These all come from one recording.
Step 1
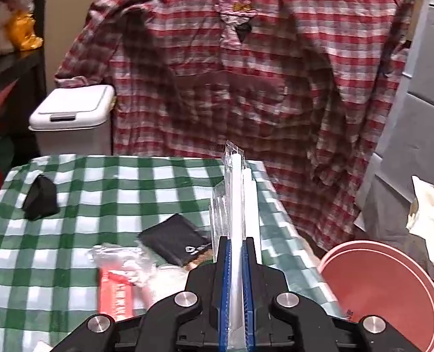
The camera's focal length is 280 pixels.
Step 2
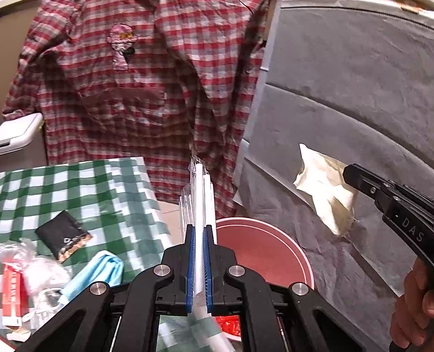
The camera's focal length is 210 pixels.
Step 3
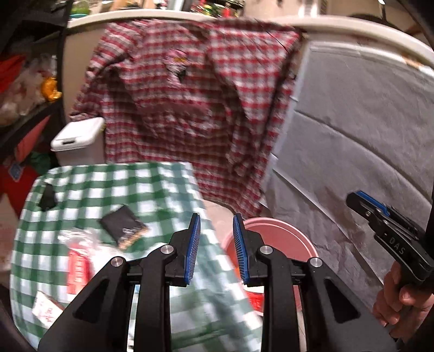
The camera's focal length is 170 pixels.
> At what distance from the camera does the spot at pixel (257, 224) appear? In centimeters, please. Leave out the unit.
39.7
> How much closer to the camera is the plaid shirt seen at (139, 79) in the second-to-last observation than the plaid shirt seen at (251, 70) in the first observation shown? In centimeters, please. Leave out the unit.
11.7
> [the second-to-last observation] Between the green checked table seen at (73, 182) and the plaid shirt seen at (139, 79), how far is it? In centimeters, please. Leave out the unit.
36.8
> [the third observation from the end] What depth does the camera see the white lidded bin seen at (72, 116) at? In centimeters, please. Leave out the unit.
54.6
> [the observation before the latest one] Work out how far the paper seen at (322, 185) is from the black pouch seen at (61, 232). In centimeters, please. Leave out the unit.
36.0
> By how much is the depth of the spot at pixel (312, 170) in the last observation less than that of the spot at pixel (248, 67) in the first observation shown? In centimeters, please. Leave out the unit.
27.7
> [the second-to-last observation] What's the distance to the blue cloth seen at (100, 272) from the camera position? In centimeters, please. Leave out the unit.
19.9
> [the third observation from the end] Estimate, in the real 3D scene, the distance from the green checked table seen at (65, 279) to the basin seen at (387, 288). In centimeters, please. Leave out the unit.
54.0
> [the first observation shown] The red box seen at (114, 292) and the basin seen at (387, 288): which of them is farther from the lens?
basin
